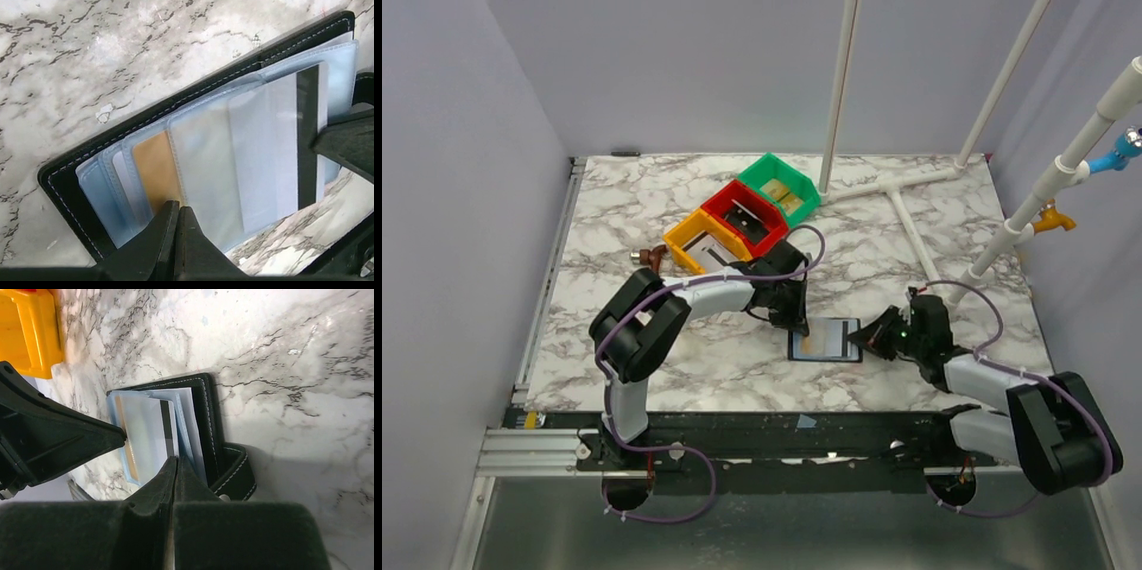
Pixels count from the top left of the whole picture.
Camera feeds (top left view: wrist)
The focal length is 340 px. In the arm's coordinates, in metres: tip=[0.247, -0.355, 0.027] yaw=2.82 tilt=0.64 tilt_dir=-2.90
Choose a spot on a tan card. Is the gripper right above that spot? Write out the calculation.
Tan card: at (155, 168)
Where the gripper would land: (160, 198)
Error right in the image: about -0.005 m
Error up in the image: about 0.022 m
Image right, in the arm's axes = (cos(yaw), sin(yaw)) = (cos(2.82), sin(2.82)) = (-0.949, 0.316)
Image up, in the arm's axes = (-sin(yaw), cos(yaw)) = (-0.316, -0.949)
Move = error right * image right + error up * image up = -0.005 * (-0.949, 0.316) + 0.022 * (-0.316, -0.949) = (-0.002, -0.022) m
New position = tip + move = (0.247, -0.355) + (-0.002, -0.022) = (0.245, -0.377) m
Length of the move = sqrt((-0.002)^2 + (-0.022)^2) = 0.022 m
Lined up (within 0.02 m)? 0.022 >= 0.02, so no
